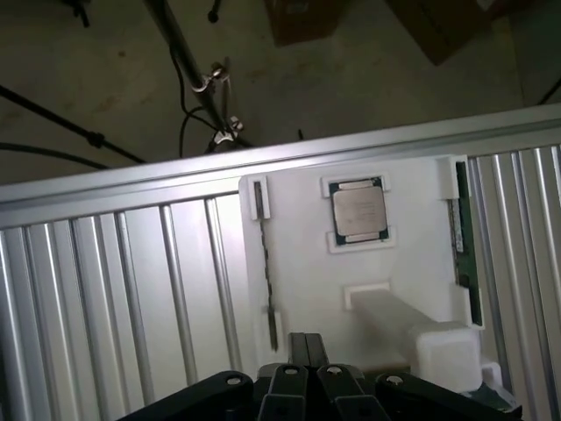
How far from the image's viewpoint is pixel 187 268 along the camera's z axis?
302 mm

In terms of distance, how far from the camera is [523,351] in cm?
31.1

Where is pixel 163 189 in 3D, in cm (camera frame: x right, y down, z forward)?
(-10.1, -2.2, 30.1)

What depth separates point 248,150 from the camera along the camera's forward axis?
30.4cm

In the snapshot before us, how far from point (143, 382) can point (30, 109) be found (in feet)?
2.078

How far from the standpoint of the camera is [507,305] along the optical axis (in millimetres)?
312

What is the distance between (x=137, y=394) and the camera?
296mm

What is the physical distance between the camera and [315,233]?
296 mm

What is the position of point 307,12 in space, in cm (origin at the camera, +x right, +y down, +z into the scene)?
(8.2, -60.2, 102.0)

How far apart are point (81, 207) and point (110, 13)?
1.162 metres

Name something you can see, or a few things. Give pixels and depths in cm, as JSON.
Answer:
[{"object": "white holder", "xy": [307, 262], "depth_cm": 29.6}, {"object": "square processor chip", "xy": [359, 212], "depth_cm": 28.7}, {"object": "ram", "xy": [462, 249], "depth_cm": 28.8}]

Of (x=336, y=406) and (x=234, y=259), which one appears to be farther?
(x=234, y=259)

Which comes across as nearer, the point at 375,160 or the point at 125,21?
the point at 375,160

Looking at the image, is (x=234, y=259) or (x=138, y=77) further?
(x=138, y=77)

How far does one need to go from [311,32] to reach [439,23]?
397mm

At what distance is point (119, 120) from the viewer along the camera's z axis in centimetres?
113.3

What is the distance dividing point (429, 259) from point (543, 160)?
0.146 metres

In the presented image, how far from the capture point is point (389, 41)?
1186 mm
